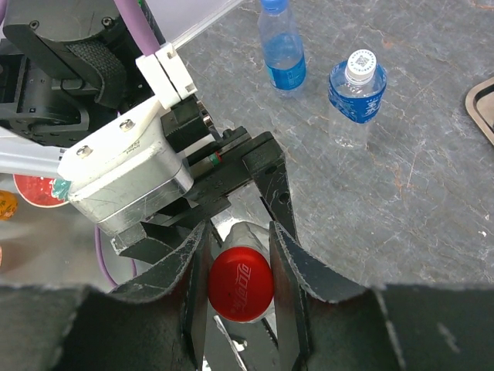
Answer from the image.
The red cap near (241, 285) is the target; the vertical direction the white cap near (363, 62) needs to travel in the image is down.
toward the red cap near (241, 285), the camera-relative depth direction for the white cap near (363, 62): closer
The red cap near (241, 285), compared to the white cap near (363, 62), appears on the left side in the image.
